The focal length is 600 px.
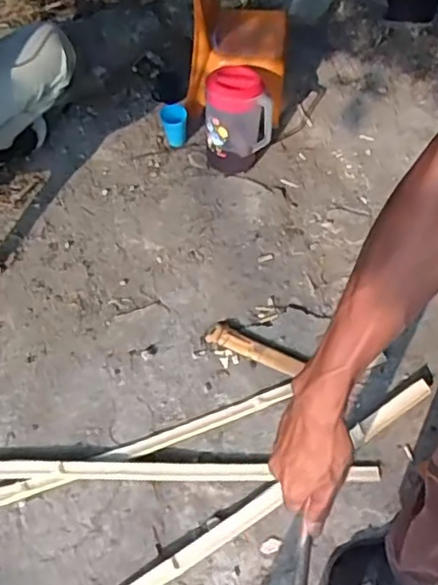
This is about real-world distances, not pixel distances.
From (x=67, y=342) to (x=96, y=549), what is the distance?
465mm

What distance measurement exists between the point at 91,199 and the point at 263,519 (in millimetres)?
990

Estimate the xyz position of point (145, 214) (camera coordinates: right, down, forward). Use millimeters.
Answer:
(-201, -221, 1694)

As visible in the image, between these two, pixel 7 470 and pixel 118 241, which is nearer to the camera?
pixel 7 470

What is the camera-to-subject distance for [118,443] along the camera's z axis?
1.316 metres

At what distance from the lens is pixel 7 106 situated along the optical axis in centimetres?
142.1

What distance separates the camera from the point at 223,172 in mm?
1769

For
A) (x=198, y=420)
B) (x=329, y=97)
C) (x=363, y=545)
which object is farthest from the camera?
(x=329, y=97)

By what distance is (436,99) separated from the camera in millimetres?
2069

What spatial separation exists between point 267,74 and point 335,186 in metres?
0.388

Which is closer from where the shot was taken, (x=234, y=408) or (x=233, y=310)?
(x=234, y=408)

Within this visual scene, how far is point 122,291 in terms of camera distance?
1.555 m

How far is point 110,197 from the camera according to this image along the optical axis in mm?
1732

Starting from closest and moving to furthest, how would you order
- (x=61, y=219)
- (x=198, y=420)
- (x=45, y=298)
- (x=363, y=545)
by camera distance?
(x=363, y=545) → (x=198, y=420) → (x=45, y=298) → (x=61, y=219)

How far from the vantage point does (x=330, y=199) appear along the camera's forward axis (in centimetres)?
177.5

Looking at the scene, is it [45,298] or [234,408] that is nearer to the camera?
[234,408]

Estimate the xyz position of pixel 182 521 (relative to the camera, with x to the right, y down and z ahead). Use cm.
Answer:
(-7.0, 45.8, 124.1)

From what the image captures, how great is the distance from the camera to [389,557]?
1.109 m

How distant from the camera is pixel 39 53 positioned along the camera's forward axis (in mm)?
1382

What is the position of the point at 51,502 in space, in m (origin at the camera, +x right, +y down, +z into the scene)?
(-0.329, 0.415, 1.246)

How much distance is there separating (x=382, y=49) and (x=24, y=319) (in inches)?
62.80

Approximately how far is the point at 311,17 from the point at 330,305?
127.2cm

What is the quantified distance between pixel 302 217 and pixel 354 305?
126.5 centimetres
